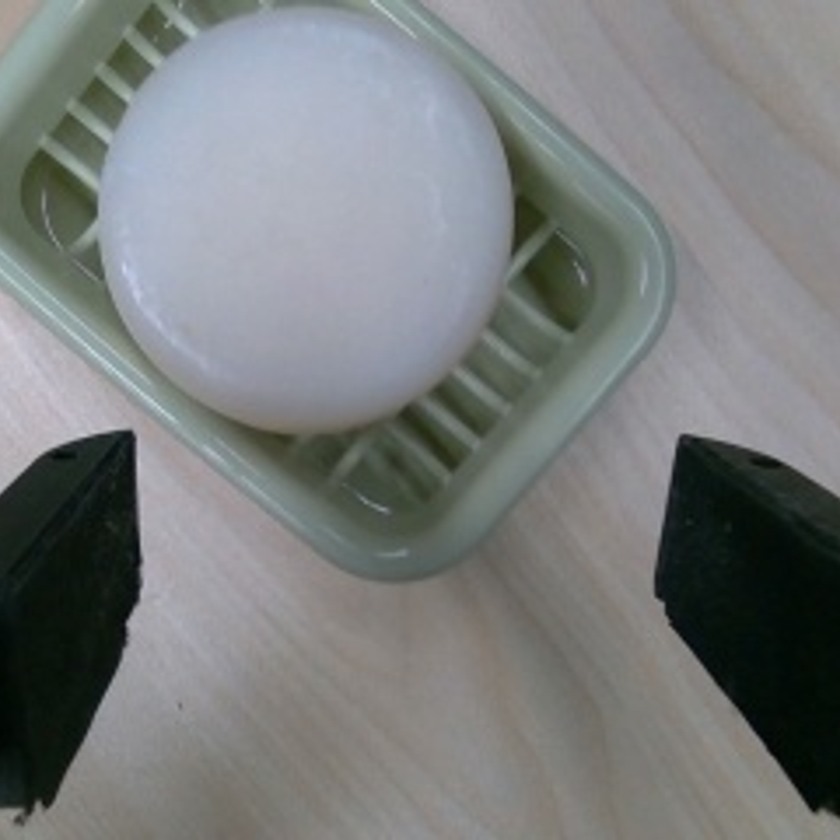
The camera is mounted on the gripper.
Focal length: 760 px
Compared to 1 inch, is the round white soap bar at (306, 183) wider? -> yep
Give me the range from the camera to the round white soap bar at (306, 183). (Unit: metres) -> 0.109
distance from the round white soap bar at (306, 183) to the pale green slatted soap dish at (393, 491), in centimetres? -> 6.8
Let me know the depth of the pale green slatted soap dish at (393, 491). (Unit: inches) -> 6.1
